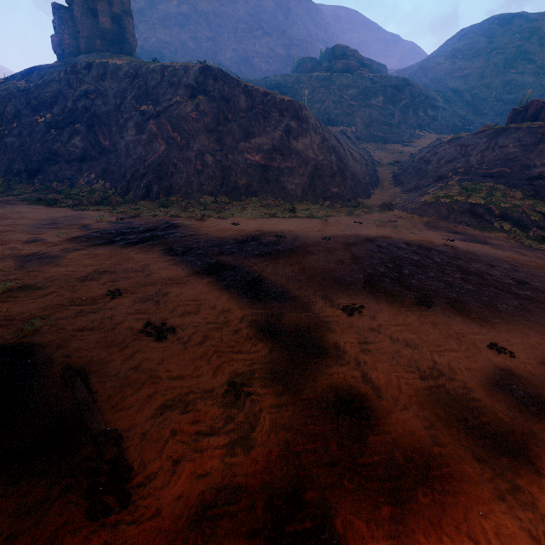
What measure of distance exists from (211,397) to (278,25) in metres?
103

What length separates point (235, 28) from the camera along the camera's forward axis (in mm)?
74688

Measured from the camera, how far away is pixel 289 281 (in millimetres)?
9828

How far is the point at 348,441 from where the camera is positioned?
437 centimetres

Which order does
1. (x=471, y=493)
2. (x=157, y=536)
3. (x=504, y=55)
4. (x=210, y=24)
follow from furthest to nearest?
(x=210, y=24)
(x=504, y=55)
(x=471, y=493)
(x=157, y=536)

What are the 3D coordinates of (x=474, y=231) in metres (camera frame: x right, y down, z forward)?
(13.28, -2.71, 17.89)

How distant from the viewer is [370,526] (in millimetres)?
3367

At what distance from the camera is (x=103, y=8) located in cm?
4012

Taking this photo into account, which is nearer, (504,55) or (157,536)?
(157,536)

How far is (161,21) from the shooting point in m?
70.5

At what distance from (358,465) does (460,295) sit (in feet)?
25.4

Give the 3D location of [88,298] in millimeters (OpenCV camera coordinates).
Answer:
(-5430, 768, 8062)

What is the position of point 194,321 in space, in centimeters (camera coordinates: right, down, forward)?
(-207, 130, 723)

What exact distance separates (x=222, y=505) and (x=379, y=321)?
576cm

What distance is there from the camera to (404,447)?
433cm

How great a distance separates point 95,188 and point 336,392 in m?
27.6

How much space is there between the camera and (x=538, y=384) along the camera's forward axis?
18.3 feet

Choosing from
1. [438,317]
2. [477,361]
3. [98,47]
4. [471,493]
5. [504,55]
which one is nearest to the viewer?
[471,493]

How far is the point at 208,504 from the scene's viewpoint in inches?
137

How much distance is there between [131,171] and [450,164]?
30.3m

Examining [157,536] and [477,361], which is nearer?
[157,536]

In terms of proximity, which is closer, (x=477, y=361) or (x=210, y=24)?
(x=477, y=361)

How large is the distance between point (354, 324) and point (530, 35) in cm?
9065
